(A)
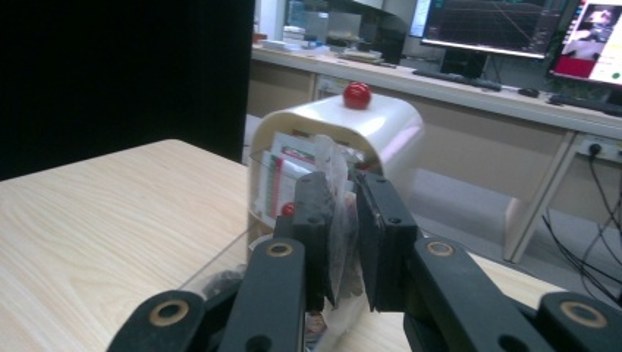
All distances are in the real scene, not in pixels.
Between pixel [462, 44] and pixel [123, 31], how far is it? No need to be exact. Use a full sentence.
Pixel [123, 31] and pixel [462, 44] sit about 59 inches from each other.
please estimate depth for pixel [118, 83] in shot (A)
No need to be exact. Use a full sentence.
Pixel [118, 83] in shot (A) sits 41 inches from the camera.
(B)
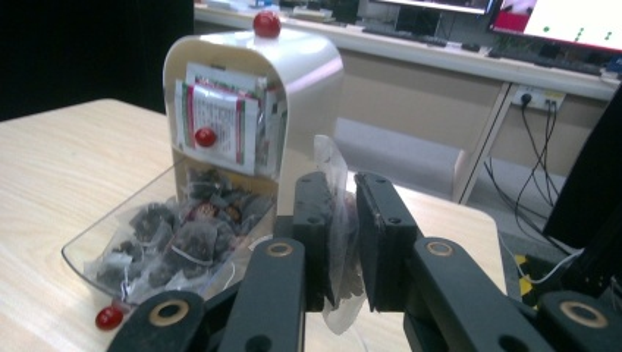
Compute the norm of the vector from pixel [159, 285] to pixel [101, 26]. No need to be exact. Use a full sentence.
From pixel [159, 285] to pixel [101, 26] it is 46 inches.
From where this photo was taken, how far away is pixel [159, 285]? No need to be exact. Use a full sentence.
From the look of it, pixel [159, 285] is 9 inches from the camera.
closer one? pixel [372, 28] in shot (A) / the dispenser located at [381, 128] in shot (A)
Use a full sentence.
Weighing pixel [372, 28] in shot (A) against the dispenser located at [381, 128] in shot (A) for camera distance, the nearer is the dispenser located at [381, 128] in shot (A).
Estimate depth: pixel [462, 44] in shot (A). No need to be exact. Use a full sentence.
The camera's distance to pixel [462, 44] in shot (A) comes out to 63 inches.
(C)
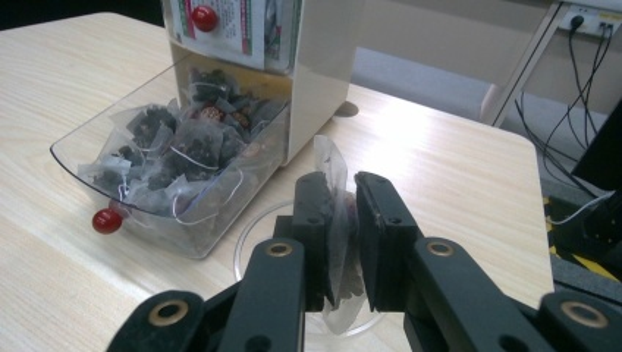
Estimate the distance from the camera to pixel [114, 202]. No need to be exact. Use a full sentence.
The camera sees pixel [114, 202] at a depth of 8 inches.
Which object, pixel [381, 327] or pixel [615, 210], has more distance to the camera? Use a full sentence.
For pixel [381, 327] versus pixel [615, 210], the deeper object is pixel [615, 210].
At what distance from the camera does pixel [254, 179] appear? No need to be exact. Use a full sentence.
Relative to the camera, pixel [254, 179] sits at a depth of 10 inches.
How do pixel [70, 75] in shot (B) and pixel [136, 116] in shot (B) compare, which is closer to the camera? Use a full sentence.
Of pixel [70, 75] in shot (B) and pixel [136, 116] in shot (B), nearest the camera position is pixel [136, 116] in shot (B).
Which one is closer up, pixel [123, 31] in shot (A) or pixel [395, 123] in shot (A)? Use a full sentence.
Comparing pixel [123, 31] in shot (A) and pixel [395, 123] in shot (A), the smaller distance from the camera belongs to pixel [395, 123] in shot (A).
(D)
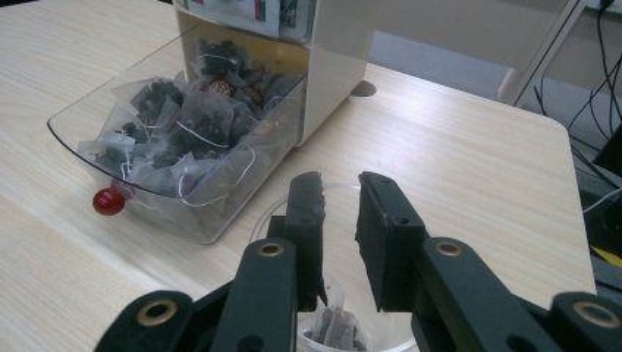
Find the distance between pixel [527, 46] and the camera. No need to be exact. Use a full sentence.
In this image, the depth of pixel [527, 46] is roughly 49 inches.
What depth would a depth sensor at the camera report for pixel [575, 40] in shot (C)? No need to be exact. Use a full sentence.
From the lens, pixel [575, 40] in shot (C) is about 47 inches away.
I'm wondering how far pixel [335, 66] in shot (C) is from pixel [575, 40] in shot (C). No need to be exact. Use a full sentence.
The real-world distance between pixel [575, 40] in shot (C) and pixel [335, 66] in shot (C) is approximately 54 inches.
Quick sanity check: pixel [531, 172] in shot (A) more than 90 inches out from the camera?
Nope.
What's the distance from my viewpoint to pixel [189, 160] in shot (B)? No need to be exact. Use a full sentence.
Relative to the camera, pixel [189, 160] in shot (B) sits at a depth of 13 inches.
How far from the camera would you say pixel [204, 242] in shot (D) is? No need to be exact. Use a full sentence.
Measured from the camera, pixel [204, 242] in shot (D) is 8 inches away.
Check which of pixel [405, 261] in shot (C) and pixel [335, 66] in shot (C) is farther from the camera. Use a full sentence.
Ranking pixel [405, 261] in shot (C) and pixel [335, 66] in shot (C) by depth, the farther comes out as pixel [335, 66] in shot (C).
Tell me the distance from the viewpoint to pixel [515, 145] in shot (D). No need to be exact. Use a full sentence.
Pixel [515, 145] in shot (D) lies at roughly 14 inches from the camera.
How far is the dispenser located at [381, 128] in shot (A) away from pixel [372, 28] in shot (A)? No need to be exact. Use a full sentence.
Going straight from the dispenser located at [381, 128] in shot (A) to pixel [372, 28] in shot (A) covers 105 inches.
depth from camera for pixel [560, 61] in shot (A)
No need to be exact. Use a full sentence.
Relative to the camera, pixel [560, 61] in shot (A) sits at a depth of 58 inches.
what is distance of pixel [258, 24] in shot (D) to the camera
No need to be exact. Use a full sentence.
Pixel [258, 24] in shot (D) lies at roughly 8 inches from the camera.
